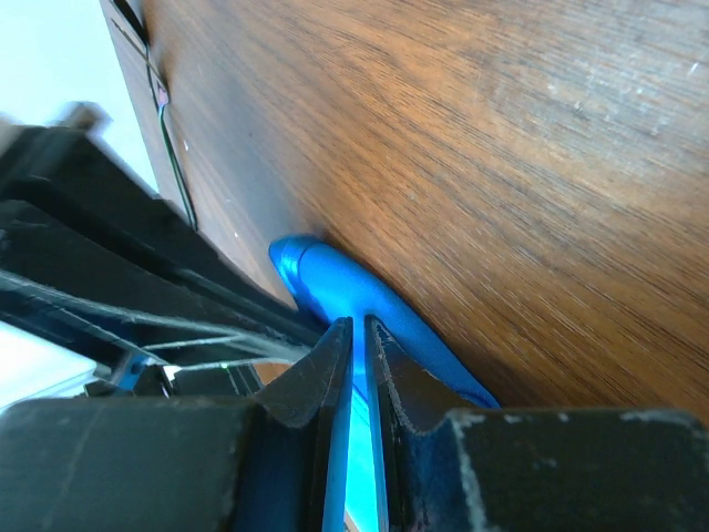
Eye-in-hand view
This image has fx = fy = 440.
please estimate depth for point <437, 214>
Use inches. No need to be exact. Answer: around 4 inches
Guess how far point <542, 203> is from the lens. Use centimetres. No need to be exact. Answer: around 8 centimetres
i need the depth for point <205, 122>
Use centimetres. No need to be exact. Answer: around 25 centimetres
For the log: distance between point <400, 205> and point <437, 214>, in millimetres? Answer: around 14 millimetres
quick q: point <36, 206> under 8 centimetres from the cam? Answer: nope
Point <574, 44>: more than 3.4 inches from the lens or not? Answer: nope
